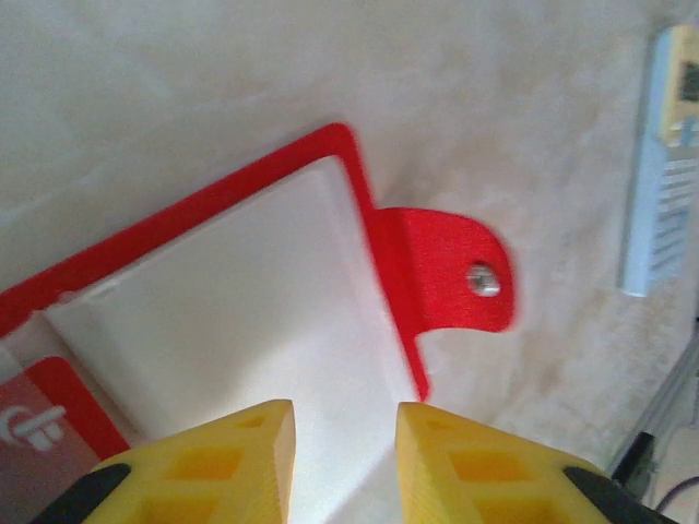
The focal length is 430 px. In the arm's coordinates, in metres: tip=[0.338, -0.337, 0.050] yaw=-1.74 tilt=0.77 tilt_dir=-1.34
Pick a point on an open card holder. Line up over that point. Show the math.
Open card holder: at (218, 295)
Where the gripper would land: (278, 382)
Error right in the picture ~ -0.014 m
Error up in the picture ~ 0.025 m
Picture right, in the arm's axes = (cos(yaw), sin(yaw)) = (cos(-1.74), sin(-1.74)) = (-0.168, -0.986)
Picture up, in the arm's axes = (-sin(yaw), cos(yaw)) = (0.986, -0.168)
Move = error right * picture right + error up * picture up = -0.014 * (-0.168, -0.986) + 0.025 * (0.986, -0.168) = (0.027, 0.010) m
Target = tip + move = (0.338, -0.337) + (0.027, 0.010) = (0.365, -0.327) m
Distance to move = sqrt(0.027**2 + 0.010**2) = 0.029 m
Lined up before moving (within 0.02 m)? 0.029 >= 0.02, so no
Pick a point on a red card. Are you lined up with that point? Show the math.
Red card: at (44, 420)
Where the gripper would land: (278, 382)
Error right in the picture ~ -0.051 m
Error up in the picture ~ 0.009 m (as if seen from straight overhead; perspective puts the point's pixel below the landing spot)
Picture right, in the arm's axes = (cos(yaw), sin(yaw)) = (cos(-1.74), sin(-1.74)) = (-0.168, -0.986)
Picture up, in the arm's axes = (-sin(yaw), cos(yaw)) = (0.986, -0.168)
Move = error right * picture right + error up * picture up = -0.051 * (-0.168, -0.986) + 0.009 * (0.986, -0.168) = (0.017, 0.049) m
Target = tip + move = (0.338, -0.337) + (0.017, 0.049) = (0.355, -0.288) m
Distance to move = sqrt(0.017**2 + 0.049**2) = 0.052 m
Lined up (within 0.02 m)? 0.052 >= 0.02, so no
